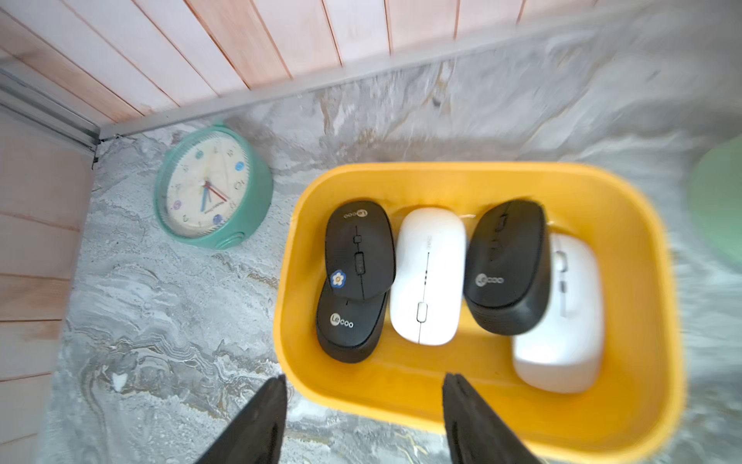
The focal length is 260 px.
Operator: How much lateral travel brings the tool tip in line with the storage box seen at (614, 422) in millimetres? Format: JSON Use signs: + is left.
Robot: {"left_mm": -145}
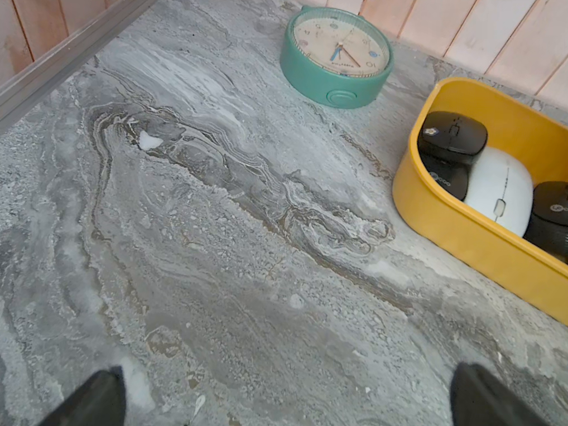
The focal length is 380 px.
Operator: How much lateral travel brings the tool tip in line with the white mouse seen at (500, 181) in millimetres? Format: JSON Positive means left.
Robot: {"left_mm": -178}
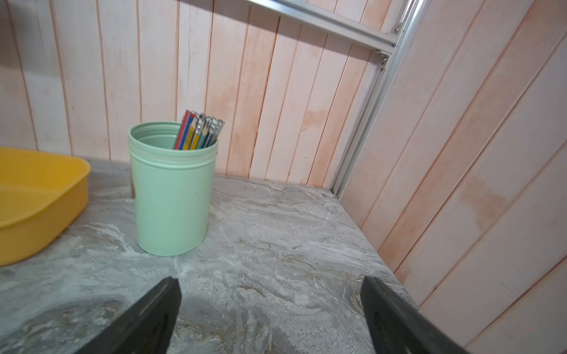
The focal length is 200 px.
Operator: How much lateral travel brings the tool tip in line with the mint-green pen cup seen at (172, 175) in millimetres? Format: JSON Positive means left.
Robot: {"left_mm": 125}
